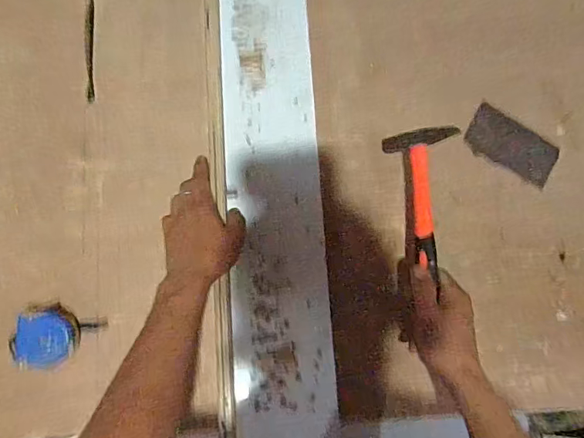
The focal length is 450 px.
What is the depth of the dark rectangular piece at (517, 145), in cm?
62.4
